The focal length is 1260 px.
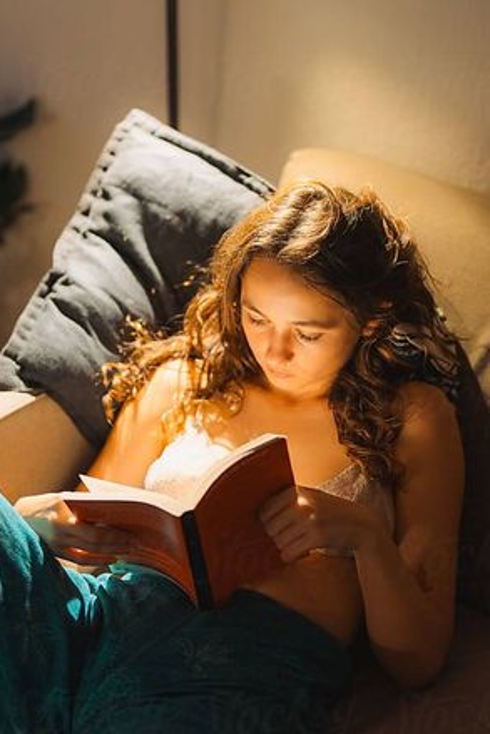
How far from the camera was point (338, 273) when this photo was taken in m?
1.51

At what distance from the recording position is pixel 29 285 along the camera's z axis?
2634 mm

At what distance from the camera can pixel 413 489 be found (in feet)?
5.12

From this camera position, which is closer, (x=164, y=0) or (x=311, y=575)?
(x=311, y=575)

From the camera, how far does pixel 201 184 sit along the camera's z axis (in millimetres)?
1798

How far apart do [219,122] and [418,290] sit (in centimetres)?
84

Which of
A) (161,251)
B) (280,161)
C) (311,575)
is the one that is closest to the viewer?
(311,575)

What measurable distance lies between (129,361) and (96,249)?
178 mm

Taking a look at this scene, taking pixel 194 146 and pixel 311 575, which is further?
pixel 194 146

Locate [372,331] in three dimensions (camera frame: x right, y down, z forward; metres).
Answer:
(0.16, -0.04, 1.56)

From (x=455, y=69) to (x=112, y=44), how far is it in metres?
0.75

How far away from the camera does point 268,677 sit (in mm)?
1426

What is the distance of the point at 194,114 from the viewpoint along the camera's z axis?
7.68 ft

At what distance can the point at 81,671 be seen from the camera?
145 cm

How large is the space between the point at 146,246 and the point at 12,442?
13.5 inches

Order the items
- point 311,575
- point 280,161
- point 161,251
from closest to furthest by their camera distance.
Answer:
1. point 311,575
2. point 161,251
3. point 280,161

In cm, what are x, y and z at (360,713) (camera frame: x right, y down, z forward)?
(13, 40, 151)

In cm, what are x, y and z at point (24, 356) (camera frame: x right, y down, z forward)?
(-30, -1, 172)

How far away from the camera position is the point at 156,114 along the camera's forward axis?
8.02 feet

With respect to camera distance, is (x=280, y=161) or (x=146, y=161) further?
(x=280, y=161)

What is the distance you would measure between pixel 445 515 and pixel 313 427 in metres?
0.20

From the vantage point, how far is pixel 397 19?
6.42 feet

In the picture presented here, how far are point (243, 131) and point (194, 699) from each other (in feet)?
3.89
